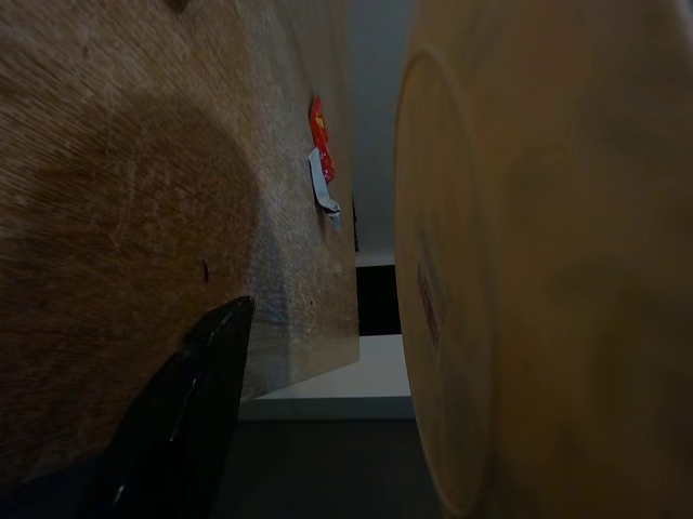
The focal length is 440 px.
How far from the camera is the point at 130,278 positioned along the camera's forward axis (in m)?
0.095

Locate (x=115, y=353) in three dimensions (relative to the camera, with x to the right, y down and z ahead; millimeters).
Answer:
(-47, 19, 89)

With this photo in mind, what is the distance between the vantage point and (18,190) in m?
0.067

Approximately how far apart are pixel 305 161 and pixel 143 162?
0.211 meters

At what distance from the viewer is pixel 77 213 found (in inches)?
3.12

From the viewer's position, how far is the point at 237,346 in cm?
9.4

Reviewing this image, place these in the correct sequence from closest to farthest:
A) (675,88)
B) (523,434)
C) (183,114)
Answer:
(675,88), (523,434), (183,114)

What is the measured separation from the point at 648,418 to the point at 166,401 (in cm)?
6.7

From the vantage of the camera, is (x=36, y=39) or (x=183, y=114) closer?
(x=36, y=39)

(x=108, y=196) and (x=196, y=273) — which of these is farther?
(x=196, y=273)

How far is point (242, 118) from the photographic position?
6.93 inches

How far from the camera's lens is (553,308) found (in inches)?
2.41

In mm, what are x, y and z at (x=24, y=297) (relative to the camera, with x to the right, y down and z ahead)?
(-51, 6, 68)

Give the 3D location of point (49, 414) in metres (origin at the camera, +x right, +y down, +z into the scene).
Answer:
(-0.050, 0.026, 0.073)

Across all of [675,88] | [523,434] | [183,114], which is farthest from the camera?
[183,114]

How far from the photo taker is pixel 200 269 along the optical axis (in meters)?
0.129

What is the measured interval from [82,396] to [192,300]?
45mm

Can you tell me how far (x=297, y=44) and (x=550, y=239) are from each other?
290 millimetres

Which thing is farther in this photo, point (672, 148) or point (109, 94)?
point (109, 94)

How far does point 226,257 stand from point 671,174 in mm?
129

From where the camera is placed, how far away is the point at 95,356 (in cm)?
8.3

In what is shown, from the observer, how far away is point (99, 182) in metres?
0.085
